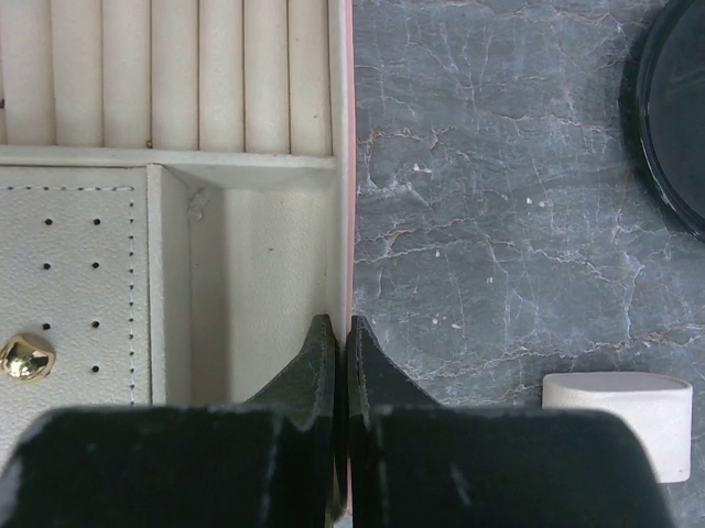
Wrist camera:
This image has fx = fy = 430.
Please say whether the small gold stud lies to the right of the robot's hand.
no
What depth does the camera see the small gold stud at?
111 millimeters
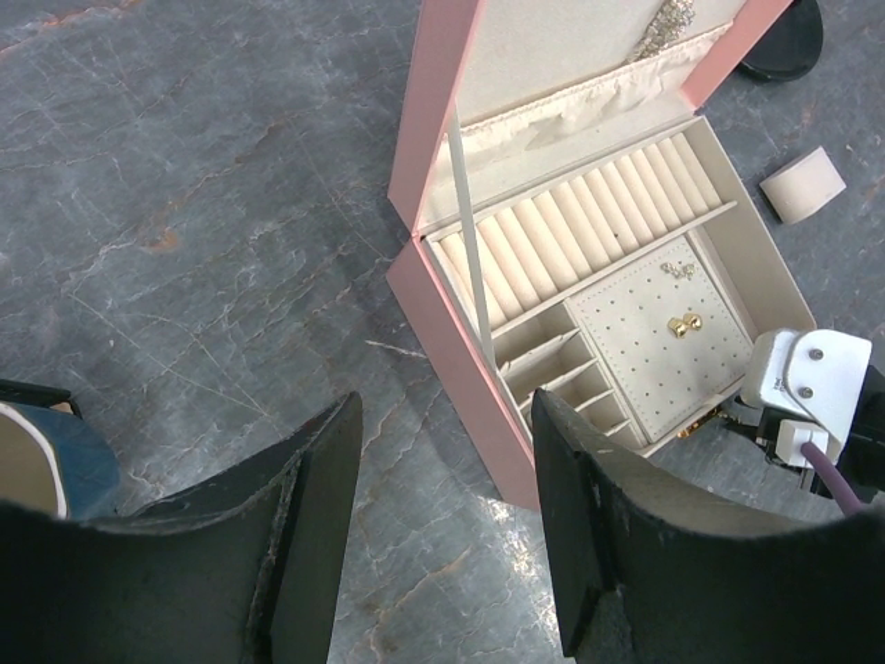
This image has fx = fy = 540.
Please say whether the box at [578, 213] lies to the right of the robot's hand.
yes
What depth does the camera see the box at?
335 millimeters
